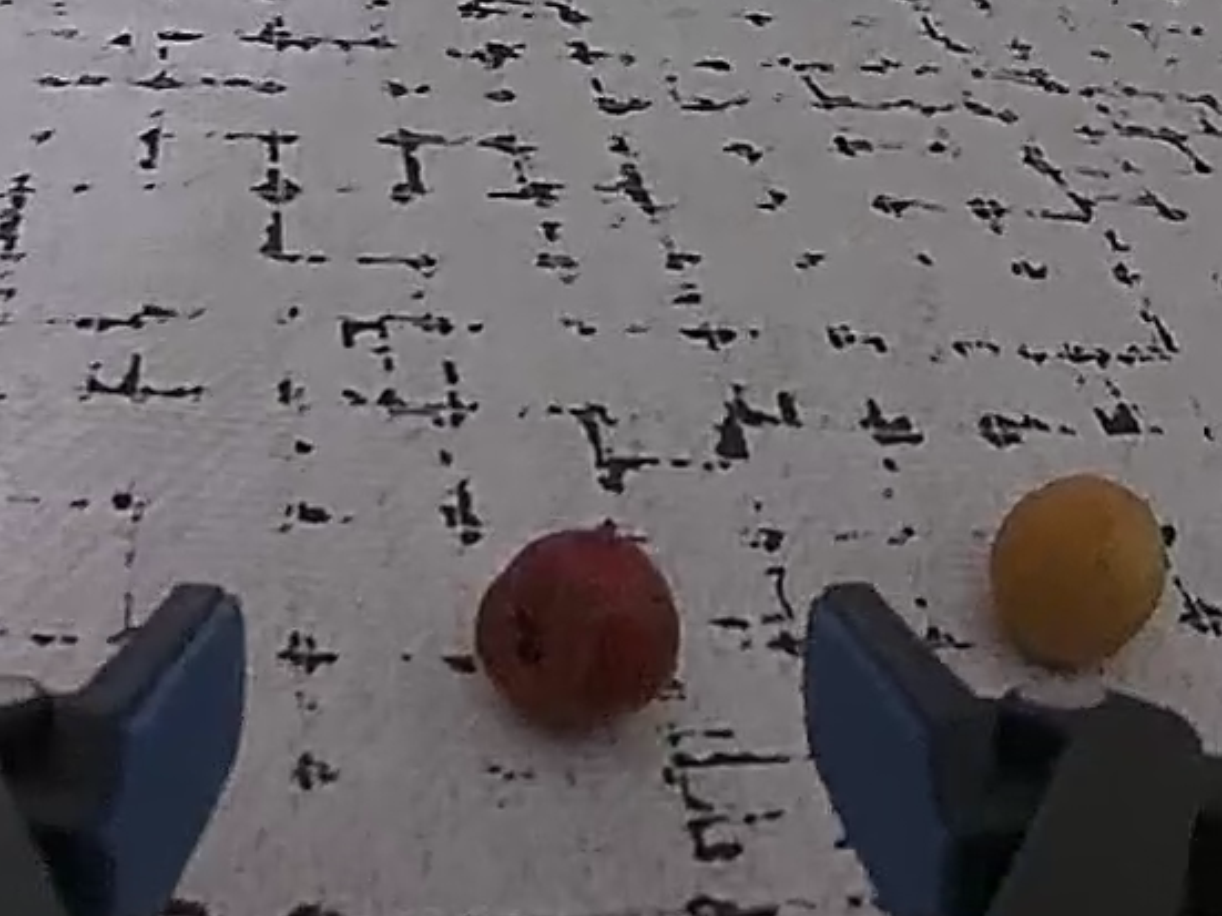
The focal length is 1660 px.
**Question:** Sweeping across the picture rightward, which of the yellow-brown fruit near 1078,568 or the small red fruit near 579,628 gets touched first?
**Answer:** the small red fruit

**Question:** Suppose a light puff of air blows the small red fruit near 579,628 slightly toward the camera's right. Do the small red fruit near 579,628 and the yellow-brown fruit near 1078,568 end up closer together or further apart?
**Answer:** closer together

